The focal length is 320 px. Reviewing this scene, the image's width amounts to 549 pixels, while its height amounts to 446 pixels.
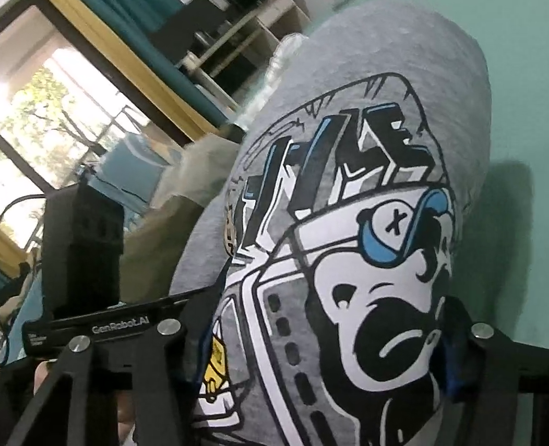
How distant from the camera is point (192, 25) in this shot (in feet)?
5.753

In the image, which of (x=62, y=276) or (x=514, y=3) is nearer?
(x=62, y=276)

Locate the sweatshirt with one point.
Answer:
(405, 58)

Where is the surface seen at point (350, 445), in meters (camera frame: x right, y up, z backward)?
(0.015, -0.053, -0.061)

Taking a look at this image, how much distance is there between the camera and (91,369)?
6.6 centimetres

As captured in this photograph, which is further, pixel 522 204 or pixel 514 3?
pixel 514 3

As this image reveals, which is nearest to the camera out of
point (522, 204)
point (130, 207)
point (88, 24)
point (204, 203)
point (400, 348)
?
point (400, 348)

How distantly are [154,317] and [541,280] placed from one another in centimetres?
18.8

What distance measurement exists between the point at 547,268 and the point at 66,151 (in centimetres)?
424.9

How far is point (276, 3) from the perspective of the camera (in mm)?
1665

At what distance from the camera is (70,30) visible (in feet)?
4.762

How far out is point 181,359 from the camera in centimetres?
8.0

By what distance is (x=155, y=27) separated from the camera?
1.746 m

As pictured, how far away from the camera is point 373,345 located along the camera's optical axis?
0.070 meters

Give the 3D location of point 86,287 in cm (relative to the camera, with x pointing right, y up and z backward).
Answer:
(-11.0, -4.0, -16.2)

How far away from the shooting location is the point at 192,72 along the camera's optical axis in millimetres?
1654

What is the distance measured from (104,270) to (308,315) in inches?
5.70

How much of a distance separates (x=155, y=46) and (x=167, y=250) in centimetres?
176.5
